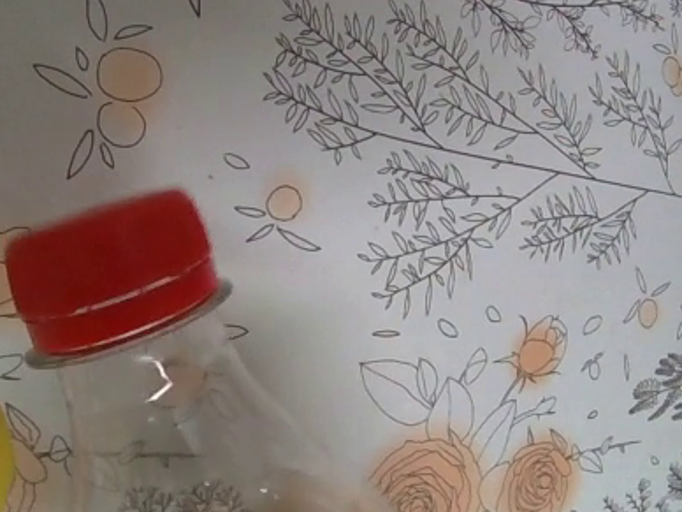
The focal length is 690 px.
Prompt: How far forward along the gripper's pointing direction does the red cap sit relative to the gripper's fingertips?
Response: 3.5 centimeters.

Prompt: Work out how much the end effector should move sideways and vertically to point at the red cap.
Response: Left: 4.4 centimeters; up: 0.1 centimeters.

